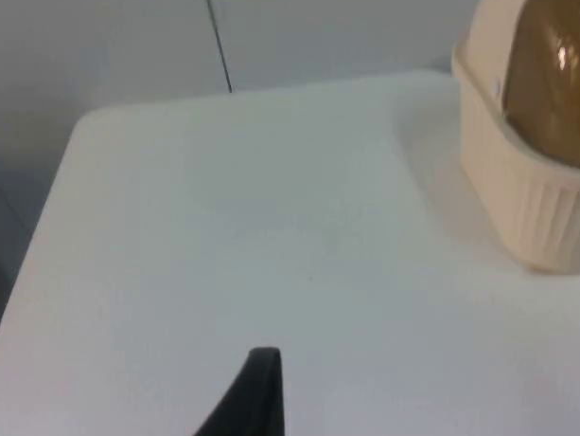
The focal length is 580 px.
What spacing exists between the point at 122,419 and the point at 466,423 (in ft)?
0.875

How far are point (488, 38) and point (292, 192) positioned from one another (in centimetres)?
25.2

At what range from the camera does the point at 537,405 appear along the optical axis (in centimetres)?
43.5

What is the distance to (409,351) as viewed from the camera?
481mm

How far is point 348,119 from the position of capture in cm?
73.7

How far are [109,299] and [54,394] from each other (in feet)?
0.336

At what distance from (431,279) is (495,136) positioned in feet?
0.454

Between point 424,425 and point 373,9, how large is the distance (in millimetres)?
519

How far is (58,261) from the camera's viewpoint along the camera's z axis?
60.8cm

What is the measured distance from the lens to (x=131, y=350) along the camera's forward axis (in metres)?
0.514

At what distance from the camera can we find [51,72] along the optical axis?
777 mm

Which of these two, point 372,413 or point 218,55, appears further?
point 218,55

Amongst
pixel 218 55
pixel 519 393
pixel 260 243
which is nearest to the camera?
pixel 519 393

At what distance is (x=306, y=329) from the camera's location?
509mm

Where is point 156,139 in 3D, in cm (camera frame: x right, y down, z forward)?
(-17.2, -10.1, 75.4)

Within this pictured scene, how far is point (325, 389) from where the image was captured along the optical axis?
0.464m

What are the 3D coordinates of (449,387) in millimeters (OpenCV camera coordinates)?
(125, 132, 453)

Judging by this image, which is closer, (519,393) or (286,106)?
(519,393)

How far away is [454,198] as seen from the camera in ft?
2.003

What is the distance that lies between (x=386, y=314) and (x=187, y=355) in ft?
0.581

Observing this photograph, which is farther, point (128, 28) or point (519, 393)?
point (128, 28)

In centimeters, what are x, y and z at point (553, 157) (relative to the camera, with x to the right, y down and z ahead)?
(20.8, -4.7, 46.0)

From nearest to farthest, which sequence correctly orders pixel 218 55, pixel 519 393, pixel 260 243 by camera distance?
pixel 519 393
pixel 260 243
pixel 218 55
